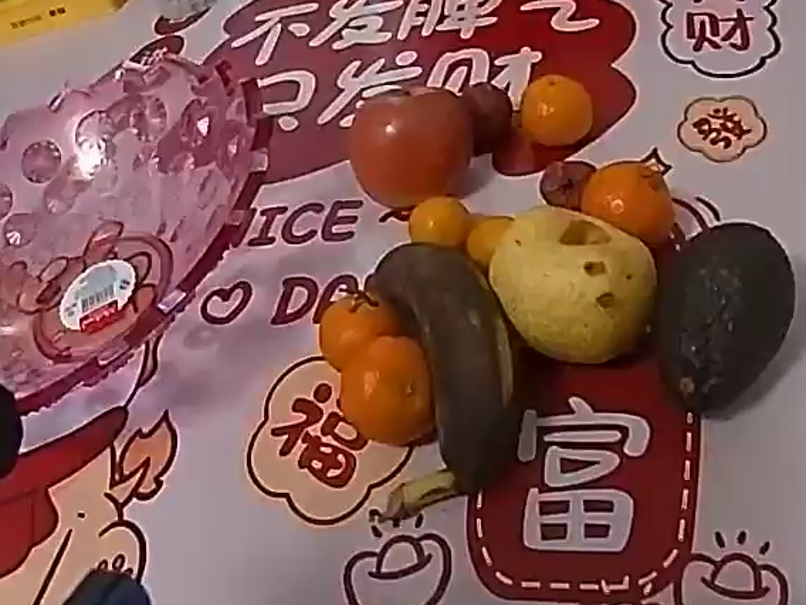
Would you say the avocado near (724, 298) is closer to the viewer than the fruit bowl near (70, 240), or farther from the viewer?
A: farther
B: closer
B
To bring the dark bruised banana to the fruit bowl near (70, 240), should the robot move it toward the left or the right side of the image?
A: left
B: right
A
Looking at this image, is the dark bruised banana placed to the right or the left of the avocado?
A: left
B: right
A
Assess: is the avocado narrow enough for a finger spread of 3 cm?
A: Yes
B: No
B
